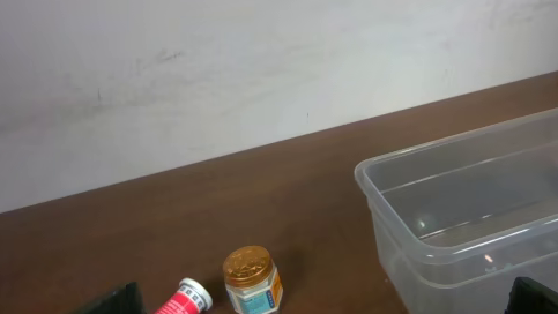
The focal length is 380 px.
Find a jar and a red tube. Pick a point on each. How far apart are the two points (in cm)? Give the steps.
Jar: pixel (250, 269), depth ≈ 29.6 cm
Red tube: pixel (191, 300), depth ≈ 30.8 cm
Difference across the image ≈ 6.0 cm
Depth difference = 30.8 − 29.6 = 1.2 cm
Straight-line distance = √(difference across the image² + depth difference²) = √(6.0² + 1.2²) = 6.1 cm
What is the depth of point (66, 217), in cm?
52.1
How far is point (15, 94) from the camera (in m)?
0.506
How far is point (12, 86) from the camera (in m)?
0.501
